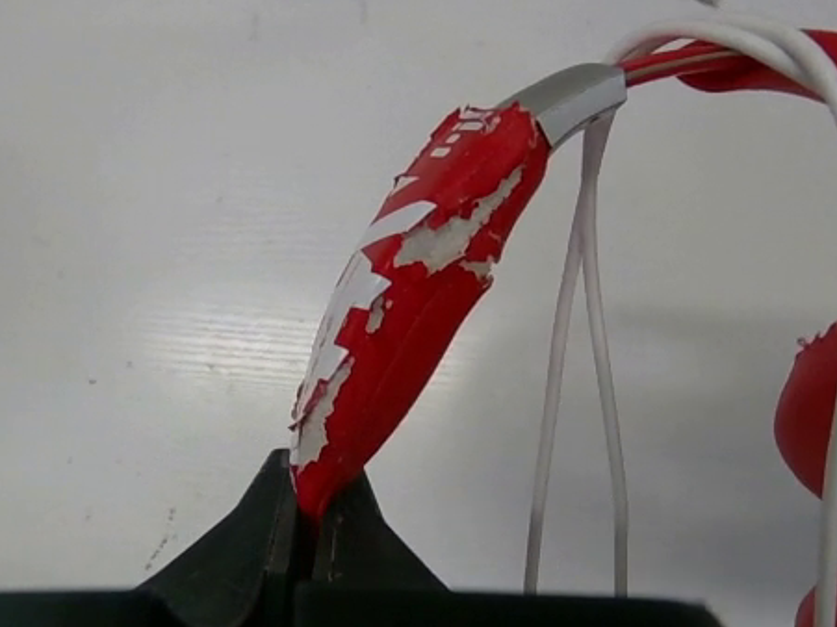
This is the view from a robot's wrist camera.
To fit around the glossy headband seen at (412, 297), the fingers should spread 2.0 cm.
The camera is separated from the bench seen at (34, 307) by 44.1 cm.
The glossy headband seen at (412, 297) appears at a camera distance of 10.3 cm.
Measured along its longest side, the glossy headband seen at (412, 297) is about 6.9 cm.
